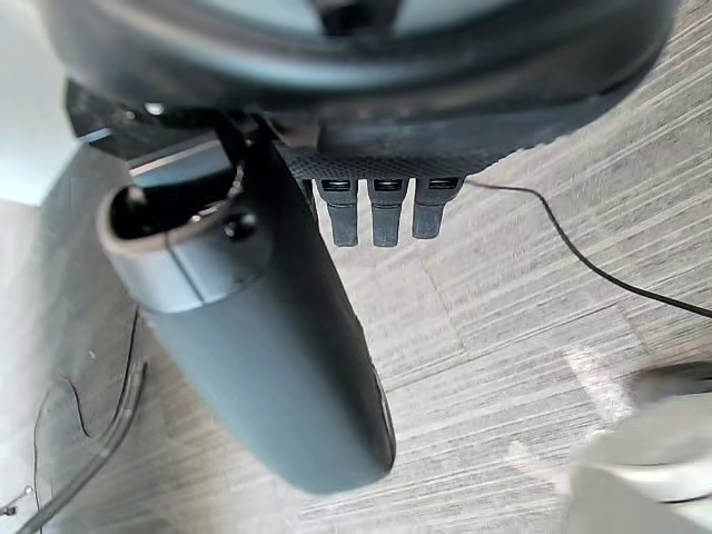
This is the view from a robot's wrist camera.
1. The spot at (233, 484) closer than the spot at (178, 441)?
yes
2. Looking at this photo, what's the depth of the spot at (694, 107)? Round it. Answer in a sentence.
The spot at (694, 107) sits about 48 centimetres away.
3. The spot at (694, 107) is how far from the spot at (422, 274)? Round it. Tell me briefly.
approx 48 centimetres
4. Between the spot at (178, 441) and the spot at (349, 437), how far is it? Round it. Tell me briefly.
Around 119 centimetres.
